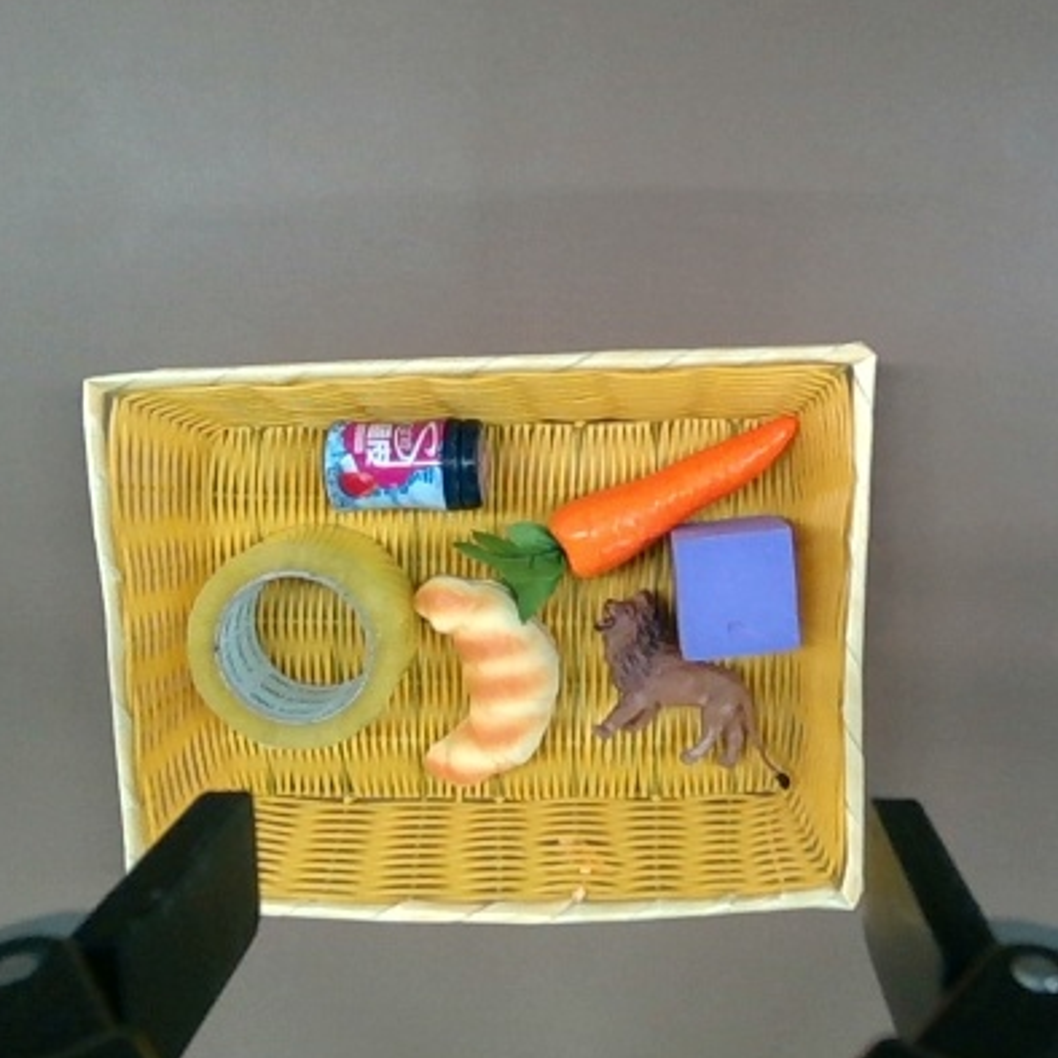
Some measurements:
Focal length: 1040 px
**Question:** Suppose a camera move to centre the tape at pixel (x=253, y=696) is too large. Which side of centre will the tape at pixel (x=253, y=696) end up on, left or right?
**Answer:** Right

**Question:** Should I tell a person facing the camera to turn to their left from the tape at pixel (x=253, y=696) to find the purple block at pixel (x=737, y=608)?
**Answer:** Yes

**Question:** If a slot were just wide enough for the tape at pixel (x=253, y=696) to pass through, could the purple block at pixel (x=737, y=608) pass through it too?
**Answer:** Yes

